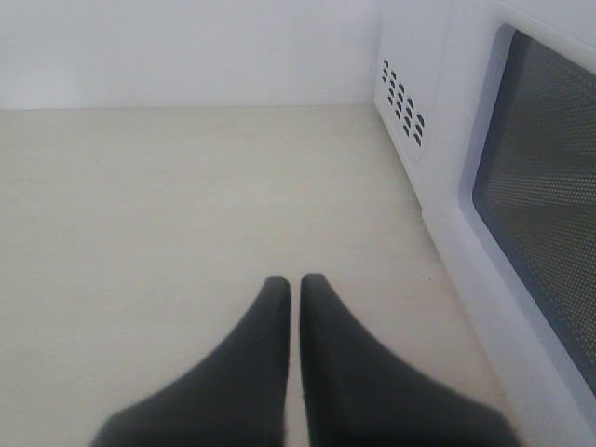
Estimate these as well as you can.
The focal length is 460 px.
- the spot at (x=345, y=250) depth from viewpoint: 39.7 cm.
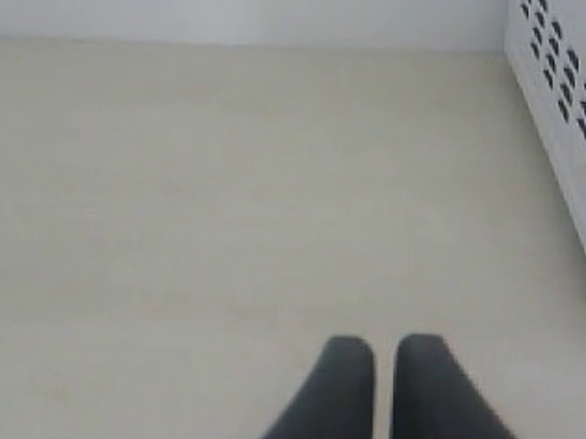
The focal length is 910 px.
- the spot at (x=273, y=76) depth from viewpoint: 62.9 cm.
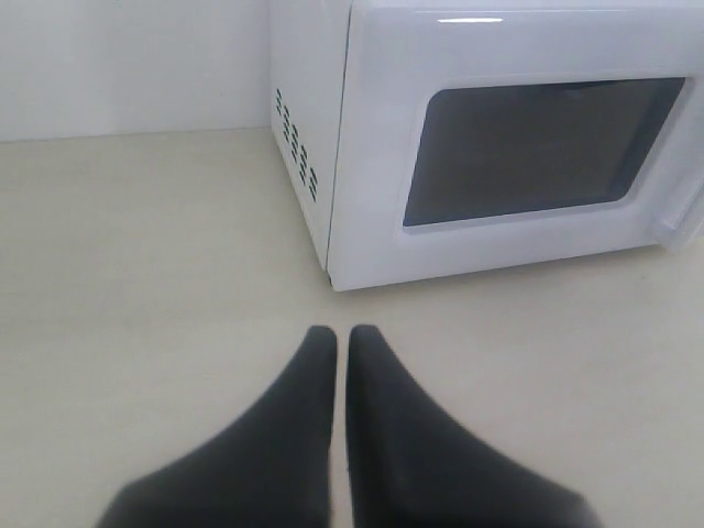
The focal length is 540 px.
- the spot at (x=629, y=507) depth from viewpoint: 35.3 cm.
